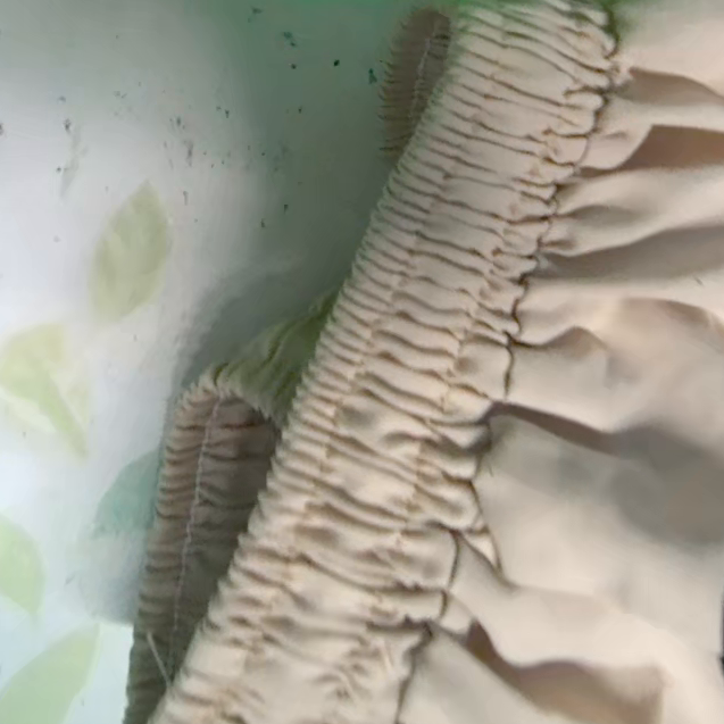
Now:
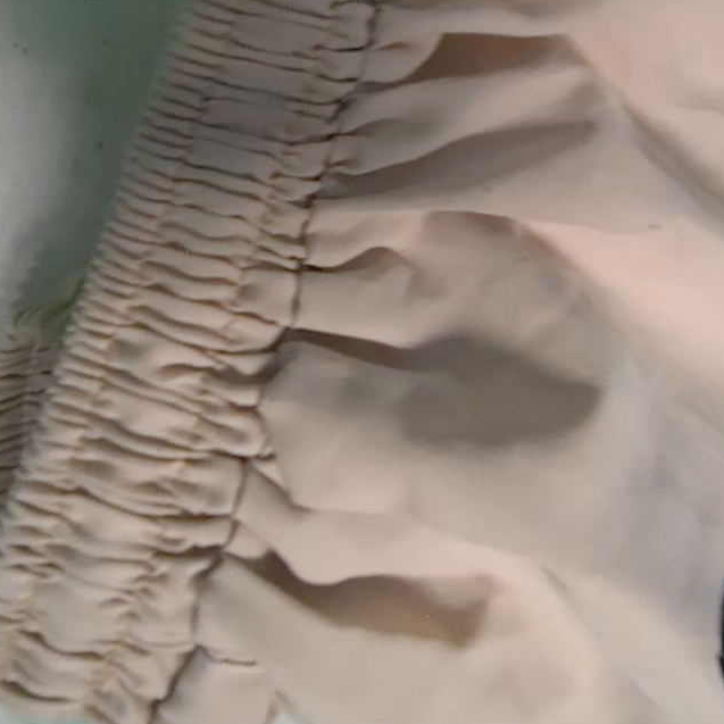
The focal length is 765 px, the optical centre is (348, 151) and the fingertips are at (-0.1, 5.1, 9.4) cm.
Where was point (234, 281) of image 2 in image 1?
[453, 353]
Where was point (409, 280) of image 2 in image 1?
[607, 363]
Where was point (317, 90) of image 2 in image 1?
[540, 172]
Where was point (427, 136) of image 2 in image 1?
[637, 224]
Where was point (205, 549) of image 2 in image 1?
[417, 623]
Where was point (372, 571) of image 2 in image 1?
[561, 655]
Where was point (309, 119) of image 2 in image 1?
[530, 200]
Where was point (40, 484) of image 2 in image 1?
[265, 551]
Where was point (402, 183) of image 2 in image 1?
[612, 268]
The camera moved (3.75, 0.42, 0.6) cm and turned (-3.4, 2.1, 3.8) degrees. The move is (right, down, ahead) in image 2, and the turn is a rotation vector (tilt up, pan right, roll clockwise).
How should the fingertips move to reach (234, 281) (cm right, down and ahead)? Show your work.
In image 1: (453, 353)
Lens distortion: small
Without the rotation = (453, 353) rotated by (3.4, -2.1, -3.8) degrees = (435, 298)
Parallax in x = 435 - 234 = 201 px
Pixels from centre = 435 - 348 = 87 px
Depth = (focal length × move right - pixels from centre × move ahead) / parallax = (765 × 3.75 - 87 × 0.6) / 201 = (2868.75 - 52.2) / 201 = 2816.55 / 201 = 14.0 cm
Right of the camera ≈ -2.1 cm
Down from the camera ≈ 2.2 cm
From the fingertips = (right, down, depth) - fingertips = (-2.1, 2.2, 14.0) - (-0.1, 5.1, 9.4) = (-2.0, -2.9, 4.6) cm
Would the fingertips close on that exact spot? no
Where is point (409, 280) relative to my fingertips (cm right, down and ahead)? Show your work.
In image 1: (607, 363)
Lens distortion: small
Without the rotation = (607, 363) rotated by (3.4, -2.1, -3.8) degrees = (584, 297)
Parallax in x = 584 - 409 = 175 px
Pixels from centre = 584 - 348 = 236 px
Depth = (focal length × move right - pixels from centre × move ahead) / parallax = (765 × 3.75 - 236 × 0.6) / 175 = (2868.75 - 141.6) / 175 = 2727.15 / 175 = 15.6 cm
Right of the camera ≈ 1.3 cm
Down from the camera ≈ 2.4 cm
From the fingertips = (right, down, depth) - fingertips = (1.3, 2.4, 15.6) - (-0.1, 5.1, 9.4) = (1.4, -2.7, 6.2) cm
Would the fingertips close on that exact spot? no
